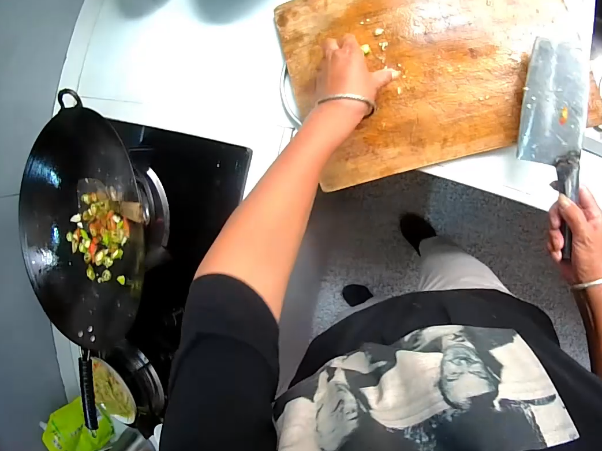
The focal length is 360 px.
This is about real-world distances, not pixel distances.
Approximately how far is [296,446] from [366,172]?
1.207ft

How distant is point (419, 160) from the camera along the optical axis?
0.46 m

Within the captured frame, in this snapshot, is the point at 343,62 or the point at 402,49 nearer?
the point at 343,62

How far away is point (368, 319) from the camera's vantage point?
1.224 ft

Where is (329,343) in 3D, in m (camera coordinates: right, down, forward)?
(0.028, 0.127, 0.367)

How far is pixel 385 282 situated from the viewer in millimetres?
1332

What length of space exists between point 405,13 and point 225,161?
0.36m

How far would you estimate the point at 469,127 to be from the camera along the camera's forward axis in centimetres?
42.4

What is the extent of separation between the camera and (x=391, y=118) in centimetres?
45.3

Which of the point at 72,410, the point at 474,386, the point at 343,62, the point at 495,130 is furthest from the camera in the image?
the point at 72,410

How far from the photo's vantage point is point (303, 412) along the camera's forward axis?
0.23 m

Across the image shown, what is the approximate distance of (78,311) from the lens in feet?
1.78

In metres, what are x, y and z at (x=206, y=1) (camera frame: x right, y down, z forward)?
(-0.192, -0.409, 0.545)

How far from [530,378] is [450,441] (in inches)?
2.93

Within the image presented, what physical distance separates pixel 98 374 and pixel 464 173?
2.565 ft

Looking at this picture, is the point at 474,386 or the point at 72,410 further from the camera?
the point at 72,410

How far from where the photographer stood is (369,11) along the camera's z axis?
0.44 meters

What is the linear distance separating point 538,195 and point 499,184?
61mm

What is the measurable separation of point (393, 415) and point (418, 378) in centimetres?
3.2

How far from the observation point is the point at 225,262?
29.5 centimetres

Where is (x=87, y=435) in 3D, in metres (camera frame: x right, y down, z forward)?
(-0.628, 0.559, 0.726)

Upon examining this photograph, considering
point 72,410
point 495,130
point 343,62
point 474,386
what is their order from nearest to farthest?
point 474,386
point 343,62
point 495,130
point 72,410
